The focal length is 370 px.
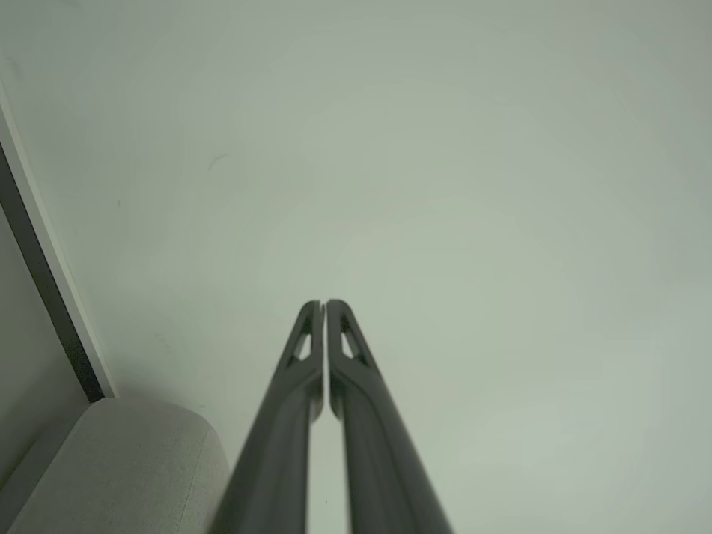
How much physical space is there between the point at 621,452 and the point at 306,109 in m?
1.12

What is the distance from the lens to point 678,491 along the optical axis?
1.07 meters

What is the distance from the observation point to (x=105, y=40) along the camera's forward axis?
0.45 meters

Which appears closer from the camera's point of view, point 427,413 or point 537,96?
point 537,96

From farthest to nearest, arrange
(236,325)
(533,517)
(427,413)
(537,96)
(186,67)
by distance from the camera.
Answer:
(533,517) → (427,413) → (236,325) → (537,96) → (186,67)

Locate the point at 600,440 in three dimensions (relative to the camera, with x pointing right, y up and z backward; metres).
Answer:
(0.607, -0.433, -0.936)

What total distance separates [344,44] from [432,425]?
2.611ft

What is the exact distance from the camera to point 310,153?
0.56 metres

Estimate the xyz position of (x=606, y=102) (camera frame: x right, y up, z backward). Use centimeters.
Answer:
(36.3, 23.8, -56.5)

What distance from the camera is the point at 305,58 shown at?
49.5 cm

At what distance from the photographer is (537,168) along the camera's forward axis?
0.60 meters

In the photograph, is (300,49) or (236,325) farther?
(236,325)

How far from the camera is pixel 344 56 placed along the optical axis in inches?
19.69

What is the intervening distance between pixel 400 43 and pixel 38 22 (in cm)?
48.3

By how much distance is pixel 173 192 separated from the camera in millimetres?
559

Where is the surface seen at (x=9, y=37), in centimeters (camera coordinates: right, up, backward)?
(-46.5, 31.3, -43.2)

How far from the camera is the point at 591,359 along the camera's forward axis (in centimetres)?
80.4

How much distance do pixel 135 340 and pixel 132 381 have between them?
0.406 ft

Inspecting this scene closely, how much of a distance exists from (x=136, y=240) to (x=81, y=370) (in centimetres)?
35.7

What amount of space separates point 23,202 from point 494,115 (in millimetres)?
746

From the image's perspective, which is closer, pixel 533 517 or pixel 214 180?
pixel 214 180

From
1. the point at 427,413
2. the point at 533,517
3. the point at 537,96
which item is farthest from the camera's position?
the point at 533,517

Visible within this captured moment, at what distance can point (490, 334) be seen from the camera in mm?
754
